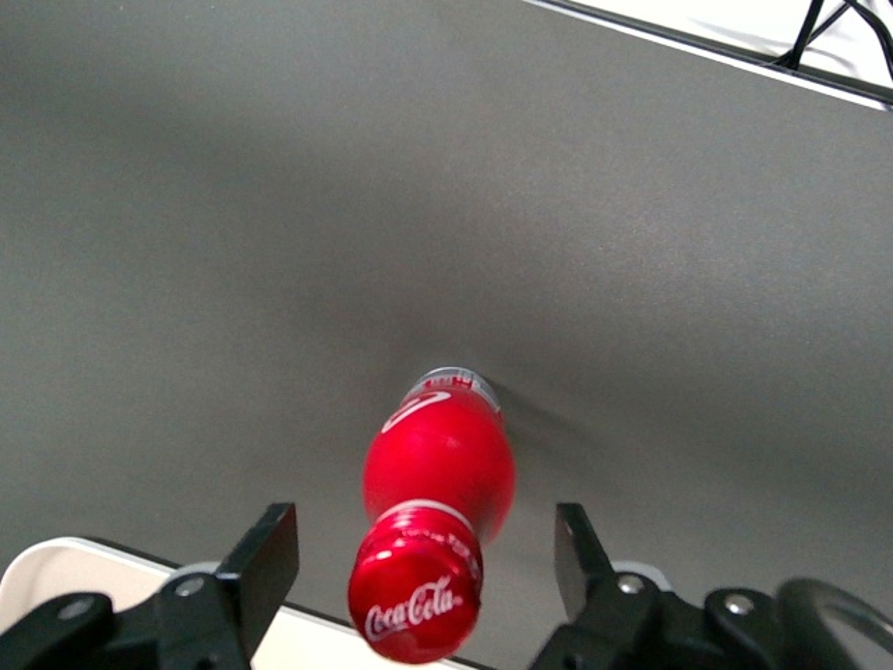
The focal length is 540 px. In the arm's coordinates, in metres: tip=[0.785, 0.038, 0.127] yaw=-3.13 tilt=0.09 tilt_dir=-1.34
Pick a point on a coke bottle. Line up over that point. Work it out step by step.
Coke bottle: at (436, 524)
Going straight down, the gripper lands at: (419, 520)
Gap right in the image ≈ 0.007 m
Gap up in the image ≈ 0.014 m
Image right, in the arm's axes = (cos(yaw), sin(yaw)) = (cos(-3.13), sin(-3.13)) = (-1.000, -0.012)
Image up, in the arm's axes = (-sin(yaw), cos(yaw)) = (0.012, -1.000)
Move = gap right × image right + gap up × image up = 0.007 × (-1.000, -0.012) + 0.014 × (0.012, -1.000) = (-0.007, -0.014) m
Goal = tip + move = (0.785, 0.038) + (-0.007, -0.014) = (0.778, 0.024) m
Distance to move = √((-0.007)² + (-0.014)²) = 0.016 m
Lined up already (within 0.02 m)? 0.016 < 0.02, so yes
